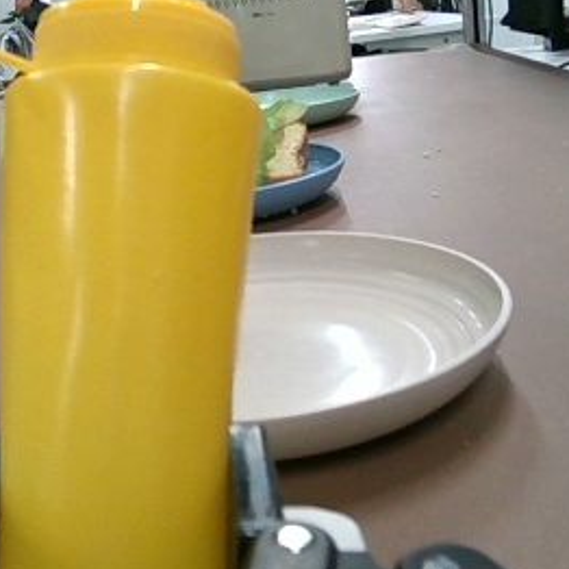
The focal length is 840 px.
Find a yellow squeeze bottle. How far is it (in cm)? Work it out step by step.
Pixel: (129, 155)
Opposite edges: (2, 275), (241, 283)
Apparent size = √((241 - 2)² + (283 - 275)²) = 239 px
Actual size ≈ 3.6 cm
Distance = focal length × actual size / apparent size = 840 × 3.6 / 239 = 12.7 cm
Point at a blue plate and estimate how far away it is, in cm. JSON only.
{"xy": [283, 196], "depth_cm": 55.6}
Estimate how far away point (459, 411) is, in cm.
28.7
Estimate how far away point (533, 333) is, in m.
0.342
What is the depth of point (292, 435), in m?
0.242
